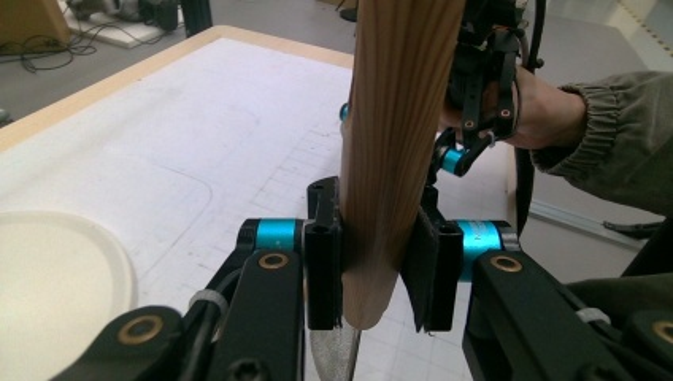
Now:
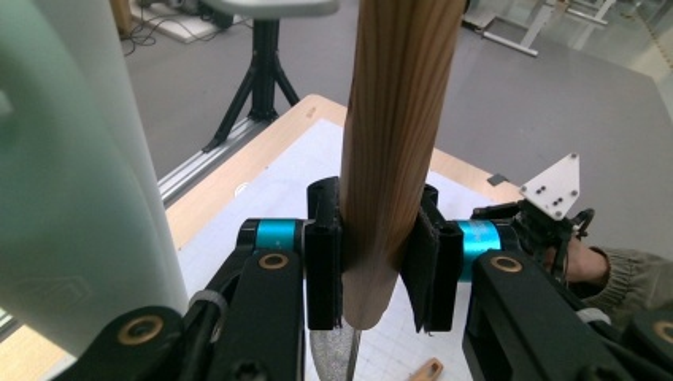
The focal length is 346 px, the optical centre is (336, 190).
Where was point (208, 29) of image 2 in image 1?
[152, 32]
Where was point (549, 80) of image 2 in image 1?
hidden
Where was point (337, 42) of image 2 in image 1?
[290, 31]
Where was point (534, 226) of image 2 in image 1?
hidden
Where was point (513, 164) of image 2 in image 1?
hidden
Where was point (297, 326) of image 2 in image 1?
on the gripper
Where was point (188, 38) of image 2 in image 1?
[130, 43]
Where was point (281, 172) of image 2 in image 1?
[158, 82]
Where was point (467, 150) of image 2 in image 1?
hidden
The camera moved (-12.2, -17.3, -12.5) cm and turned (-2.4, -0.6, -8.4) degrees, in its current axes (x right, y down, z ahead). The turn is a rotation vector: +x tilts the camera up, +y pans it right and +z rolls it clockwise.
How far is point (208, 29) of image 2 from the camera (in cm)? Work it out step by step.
Same point in image 1: (152, 32)
Lens distortion: small
With the camera's turn undone = (152, 32) rotated by (2.4, 0.6, 8.4) degrees = (179, -11)
Shift in y = -11 - 29 = -40 px
Pixels from centre = -11 - 190 = -201 px
Depth = (focal length * move down - pixels from centre * move ahead) / shift = (346 * (-17.3) - (-201) * (-12.5)) / (-40) = (-5985.8 - 2512.5) / (-40) = -8498.3 / (-40) = 212.5 cm
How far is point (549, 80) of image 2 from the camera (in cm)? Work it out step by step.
Same point in image 1: hidden, so can't triangulate
Depth ~ 267.8 cm
